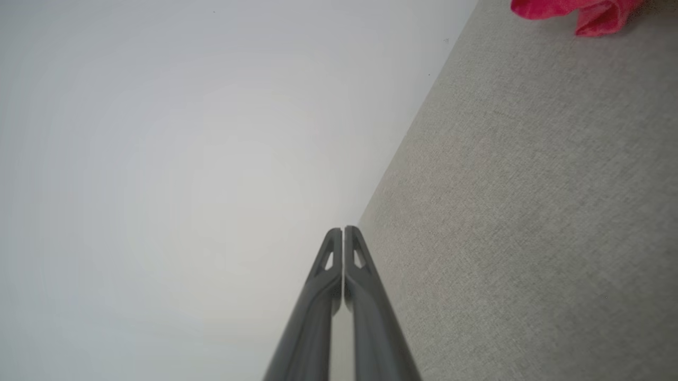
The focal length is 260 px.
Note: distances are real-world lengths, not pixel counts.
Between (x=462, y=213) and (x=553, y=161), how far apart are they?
0.257ft

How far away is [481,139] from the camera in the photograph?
0.731 feet

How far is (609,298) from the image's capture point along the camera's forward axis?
0.115 m

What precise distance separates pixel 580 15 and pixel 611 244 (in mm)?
141

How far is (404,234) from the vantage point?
0.302 m

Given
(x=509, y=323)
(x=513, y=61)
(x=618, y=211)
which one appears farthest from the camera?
(x=513, y=61)

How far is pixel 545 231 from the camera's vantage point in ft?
0.493

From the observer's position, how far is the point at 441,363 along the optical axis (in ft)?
0.648

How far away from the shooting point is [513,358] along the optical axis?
15.0 centimetres

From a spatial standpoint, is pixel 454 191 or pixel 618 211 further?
pixel 454 191

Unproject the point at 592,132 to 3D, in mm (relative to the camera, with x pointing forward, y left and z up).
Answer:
(138, -141, 32)

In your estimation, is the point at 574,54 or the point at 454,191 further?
the point at 454,191

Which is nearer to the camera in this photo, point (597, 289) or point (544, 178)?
point (597, 289)

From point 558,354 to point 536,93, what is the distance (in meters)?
0.166

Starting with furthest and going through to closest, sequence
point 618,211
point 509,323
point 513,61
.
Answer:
point 513,61 → point 509,323 → point 618,211

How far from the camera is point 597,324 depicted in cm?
11.7

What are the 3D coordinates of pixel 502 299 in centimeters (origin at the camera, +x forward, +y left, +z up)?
(16.5, -10.7, -7.1)

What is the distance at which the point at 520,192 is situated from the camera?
172 mm

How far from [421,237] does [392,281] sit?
0.067m

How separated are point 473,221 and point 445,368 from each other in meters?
0.114

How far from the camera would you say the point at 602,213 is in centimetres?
12.5

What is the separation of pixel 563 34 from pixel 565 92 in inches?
1.98

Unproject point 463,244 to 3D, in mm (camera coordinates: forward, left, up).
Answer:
(208, -102, -44)
